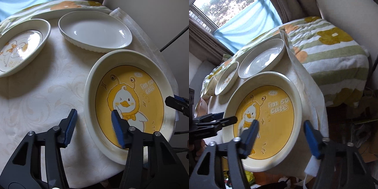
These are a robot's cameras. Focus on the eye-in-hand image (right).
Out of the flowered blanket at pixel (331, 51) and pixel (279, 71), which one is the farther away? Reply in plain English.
Of the flowered blanket at pixel (331, 51) and pixel (279, 71), the one sitting further away is the flowered blanket at pixel (331, 51).

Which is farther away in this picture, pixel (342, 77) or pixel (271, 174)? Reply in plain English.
Depth comparison of pixel (342, 77) and pixel (271, 174): the farther is pixel (342, 77).

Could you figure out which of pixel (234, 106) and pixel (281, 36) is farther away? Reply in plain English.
Looking at pixel (234, 106) and pixel (281, 36), the one further back is pixel (281, 36).

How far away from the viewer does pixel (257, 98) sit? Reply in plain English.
Looking through the camera, pixel (257, 98) is about 0.190 meters away.

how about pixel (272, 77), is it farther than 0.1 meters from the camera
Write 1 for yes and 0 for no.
1

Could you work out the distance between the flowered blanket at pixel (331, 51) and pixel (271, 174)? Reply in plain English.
Pixel (271, 174) lies at a distance from the flowered blanket at pixel (331, 51) of about 0.572 meters.

